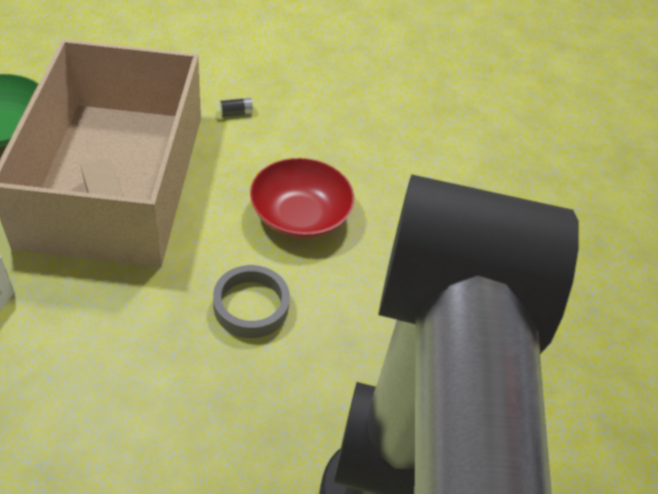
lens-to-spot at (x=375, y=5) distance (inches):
55
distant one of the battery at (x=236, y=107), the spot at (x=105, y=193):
battery at (x=236, y=107)
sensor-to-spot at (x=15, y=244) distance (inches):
37
